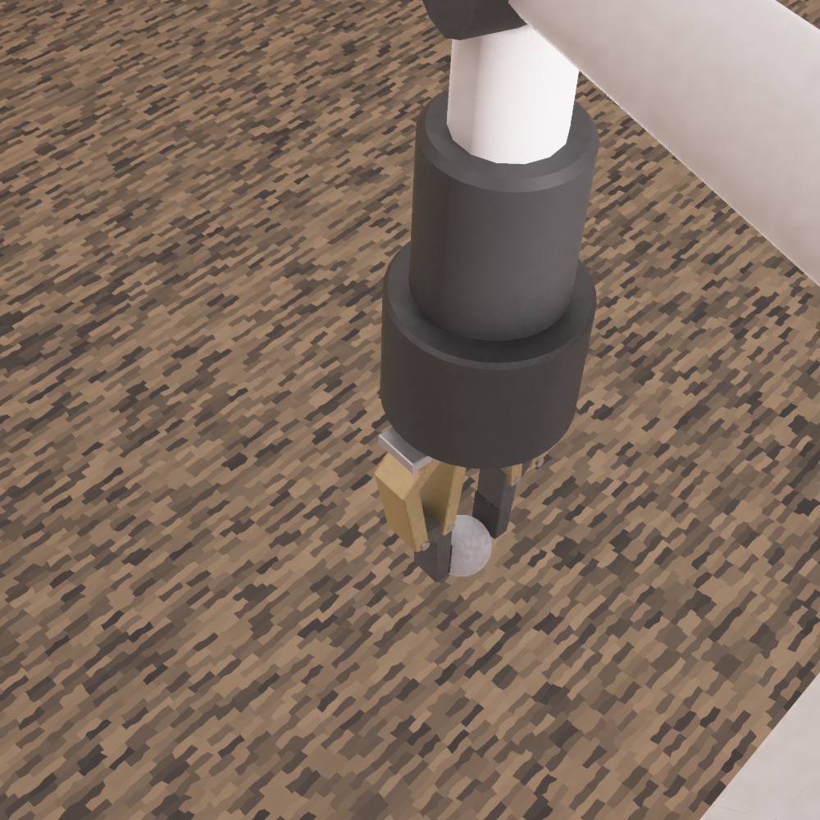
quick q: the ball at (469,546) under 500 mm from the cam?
no

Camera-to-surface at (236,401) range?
roughly 2029 mm

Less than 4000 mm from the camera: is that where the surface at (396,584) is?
yes

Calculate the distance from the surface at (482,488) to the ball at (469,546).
roughly 28 mm

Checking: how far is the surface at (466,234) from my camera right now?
roughly 429 mm

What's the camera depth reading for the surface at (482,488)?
roughly 603 mm

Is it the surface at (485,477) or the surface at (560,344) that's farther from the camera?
the surface at (485,477)

